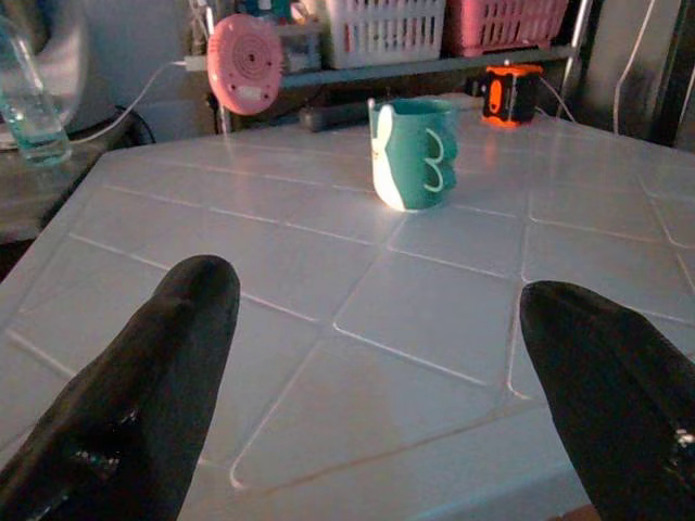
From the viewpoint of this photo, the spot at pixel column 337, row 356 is 9.8 inches away.
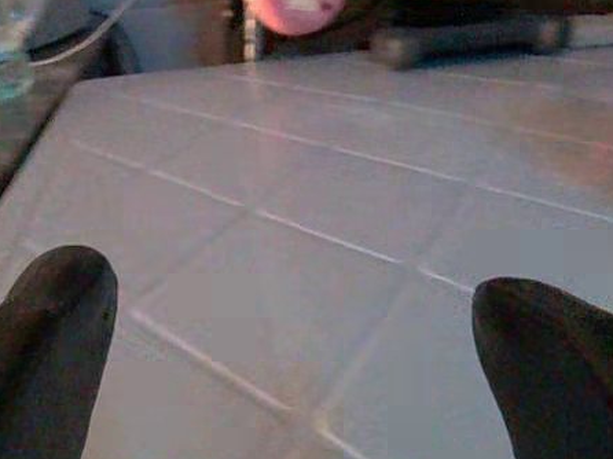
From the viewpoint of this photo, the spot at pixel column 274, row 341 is 8.9 inches away.
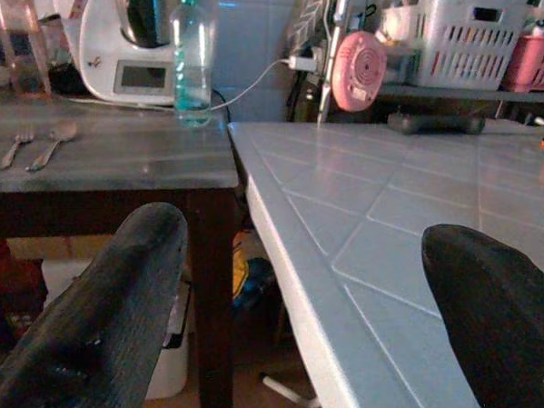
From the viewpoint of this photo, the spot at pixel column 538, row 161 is 24.2 inches away.
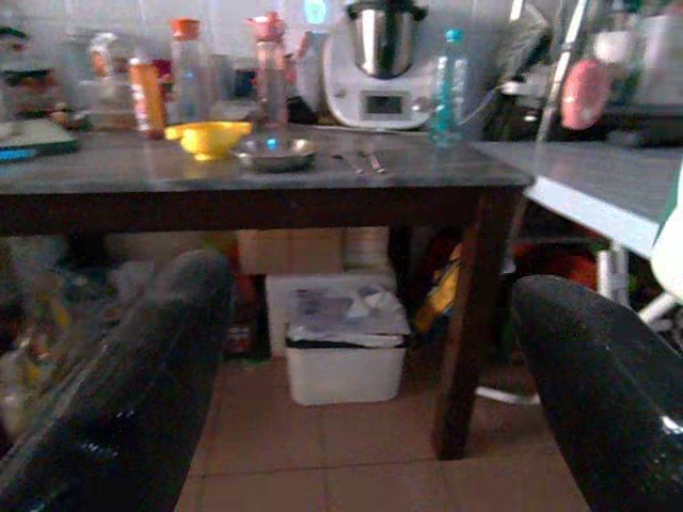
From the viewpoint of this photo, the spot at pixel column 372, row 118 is 39.9 inches away.
